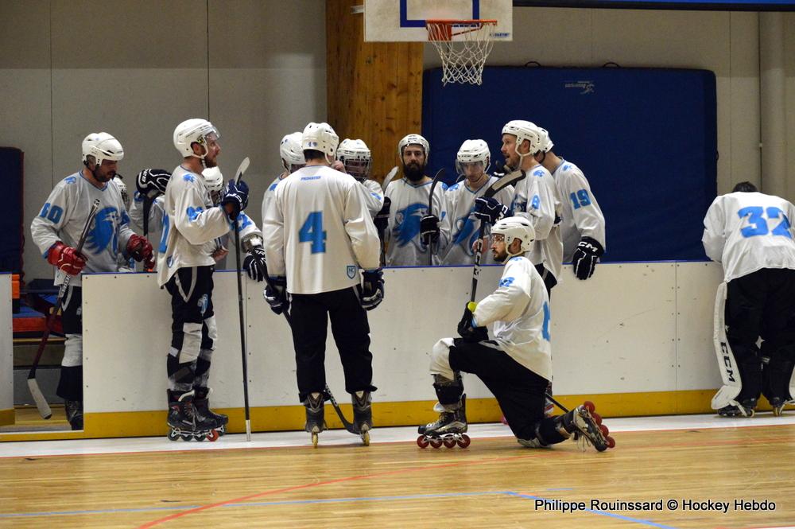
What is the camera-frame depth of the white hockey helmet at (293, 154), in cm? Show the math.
Opposite edges: (289, 133), (293, 172)
Physical span parallel to the image plane ≈ 22.8 cm
Span in the image = √((293 − 289)² + (172 − 133)²) = 39 px
Focal length ≈ 2290 px
Distance = focal length × physical span / span in the image = 2290 × 22.8 / 39 = 1338.8 cm
